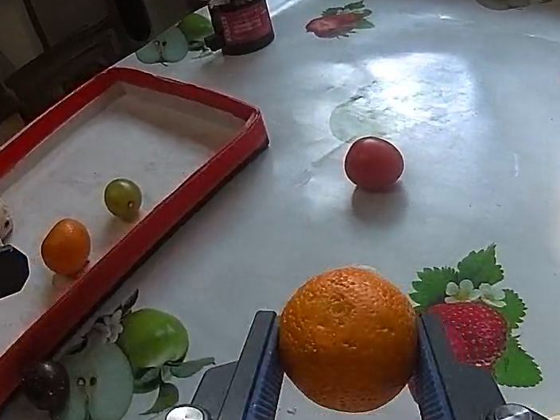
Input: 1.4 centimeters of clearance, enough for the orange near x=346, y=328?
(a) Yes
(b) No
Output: (b)
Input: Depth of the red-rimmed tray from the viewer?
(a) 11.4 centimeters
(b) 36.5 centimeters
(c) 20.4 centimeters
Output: (b)
